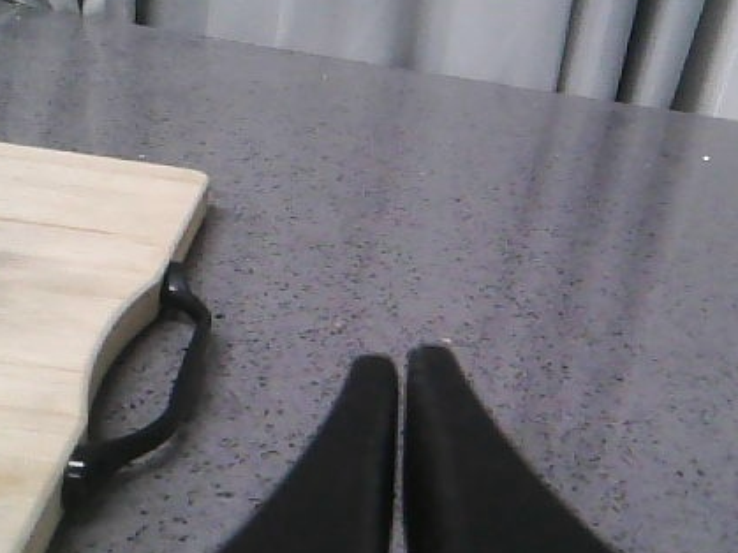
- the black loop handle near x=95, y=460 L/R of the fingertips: left
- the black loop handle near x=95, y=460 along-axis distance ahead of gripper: 78 millimeters
